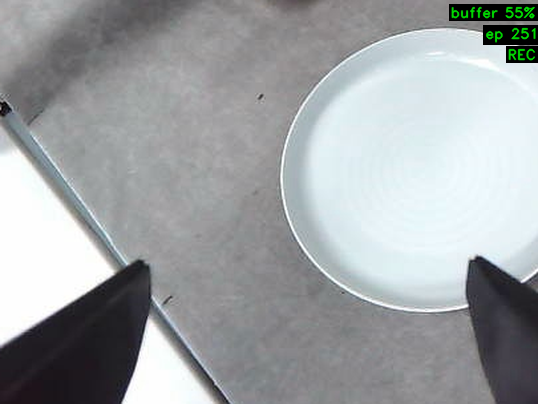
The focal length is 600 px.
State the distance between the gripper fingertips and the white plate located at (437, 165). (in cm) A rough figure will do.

~27 cm

